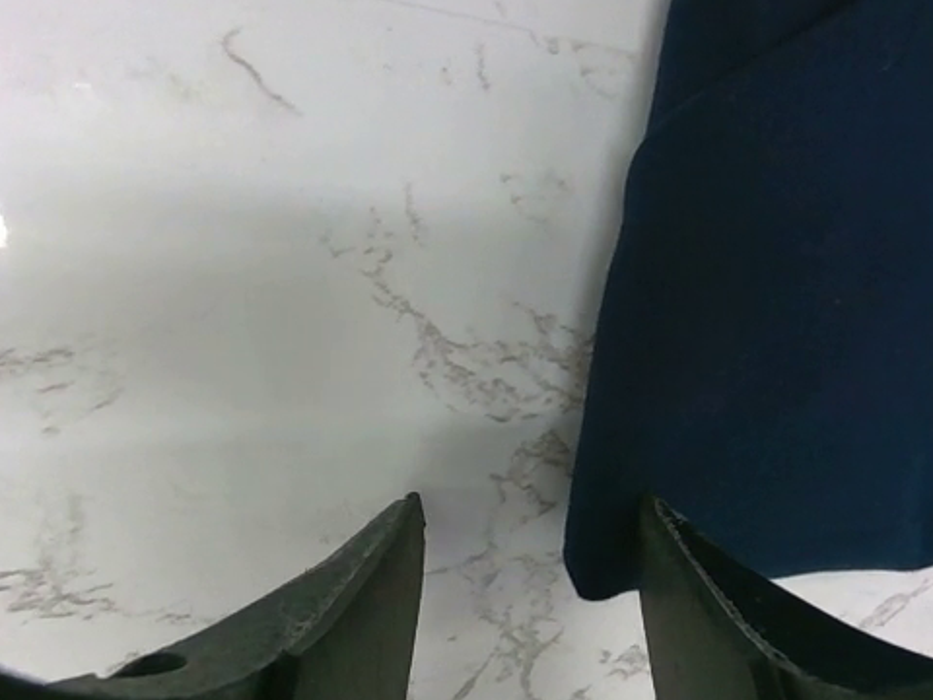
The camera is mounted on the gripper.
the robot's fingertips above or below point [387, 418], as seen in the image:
below
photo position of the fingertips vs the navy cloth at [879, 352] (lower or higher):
lower
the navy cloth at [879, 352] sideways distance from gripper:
right: 0.081 meters
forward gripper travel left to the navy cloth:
0.042 meters
